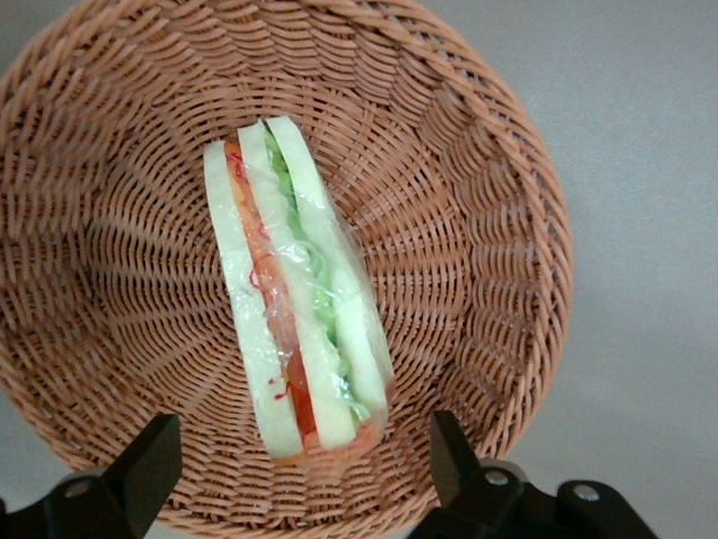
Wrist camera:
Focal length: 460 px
(1) What's the camera's distance to point column 638, row 123? Tell me briefly.
Solution: 239 millimetres.
(2) Depth-wise, which is further back, point column 137, row 493 or point column 218, row 335? Tell me briefly.
Solution: Point column 218, row 335 lies farther out.
(3) Point column 347, row 185 or point column 161, row 478: which one is farther away from the camera? Tell me briefly.
Solution: Point column 347, row 185 is the farther one.
(4) Say whether point column 579, row 116 is located less than 430 millimetres from the camera that shot this. Return a boolean.
Solution: true
(5) How far apart, point to point, are point column 579, row 116 and point column 638, row 123? Tell me briefly.
Solution: Roughly 32 millimetres.
(6) how far is it point column 137, row 493 to point column 360, row 325
Tell me briefly.
Solution: Around 82 millimetres, point to point.
(7) Estimate the real-world distance between point column 161, row 478 and point column 347, row 185. Tell me briefly.
Solution: Looks like 158 millimetres.
